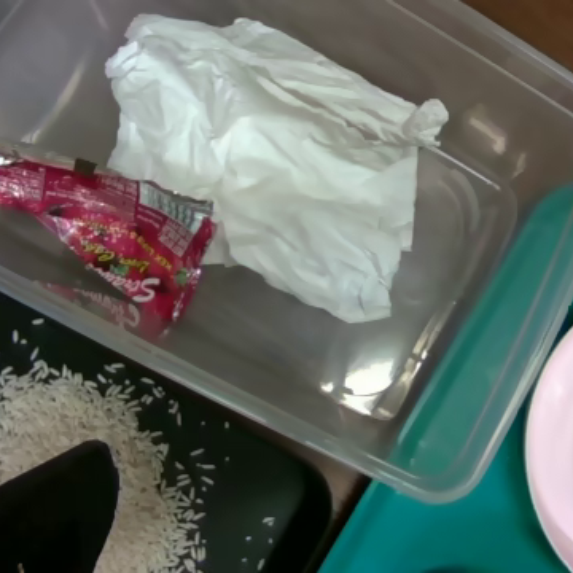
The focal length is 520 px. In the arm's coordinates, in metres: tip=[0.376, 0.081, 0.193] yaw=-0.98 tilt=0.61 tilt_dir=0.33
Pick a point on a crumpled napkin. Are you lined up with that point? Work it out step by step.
Crumpled napkin: pixel (277, 152)
Spot straight below the gripper: (297, 395)
Offset right in the image ≈ -0.015 m
Offset up in the image ≈ 0.128 m
Image right, in the arm's axes = (cos(yaw), sin(yaw)) = (cos(-0.98), sin(-0.98)) = (0.557, -0.830)
Image up, in the arm's axes = (-sin(yaw), cos(yaw)) = (0.830, 0.557)
Move = offset right × image right + offset up × image up = -0.015 × (0.557, -0.830) + 0.128 × (0.830, 0.557) = (0.098, 0.084) m
Target = tip + move = (0.376, 0.081) + (0.098, 0.084) = (0.474, 0.165) m
Distance to move = √(0.098² + 0.084²) = 0.129 m
Lined up (within 0.02 m)? 0.129 ≥ 0.02, so no
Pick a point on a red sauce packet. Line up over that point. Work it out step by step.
Red sauce packet: pixel (80, 215)
Spot straight below the gripper: (297, 395)
Offset right in the image ≈ -0.111 m
Offset up in the image ≈ 0.089 m
Image right, in the arm's axes = (cos(yaw), sin(yaw)) = (cos(-0.98), sin(-0.98)) = (0.557, -0.830)
Image up, in the arm's axes = (-sin(yaw), cos(yaw)) = (0.830, 0.557)
Move = offset right × image right + offset up × image up = -0.111 × (0.557, -0.830) + 0.089 × (0.830, 0.557) = (0.012, 0.142) m
Target = tip + move = (0.376, 0.081) + (0.012, 0.142) = (0.388, 0.223) m
Distance to move = √(0.012² + 0.142²) = 0.143 m
Lined up already (within 0.02 m)? 0.143 ≥ 0.02, so no
